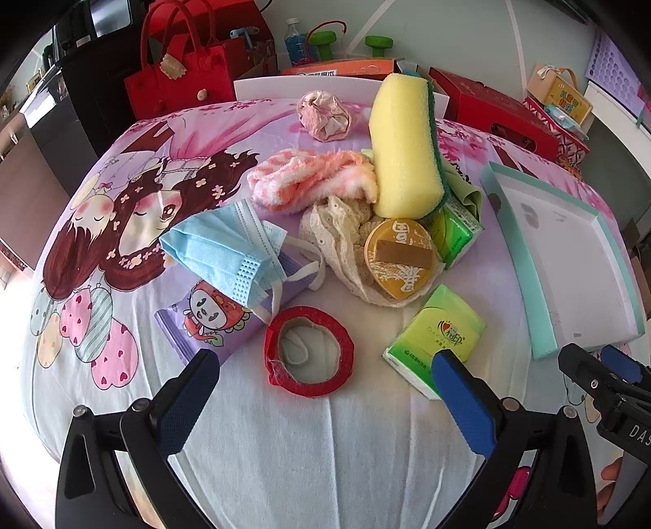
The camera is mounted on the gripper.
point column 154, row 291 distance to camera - 17.2 cm
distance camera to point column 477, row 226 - 15.4 cm
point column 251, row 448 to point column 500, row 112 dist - 68.1 cm
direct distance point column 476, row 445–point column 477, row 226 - 14.6 cm
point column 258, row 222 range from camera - 17.0 cm
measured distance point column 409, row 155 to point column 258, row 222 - 11.0 cm
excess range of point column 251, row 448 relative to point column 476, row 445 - 6.5 cm
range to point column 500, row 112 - 35.2 cm
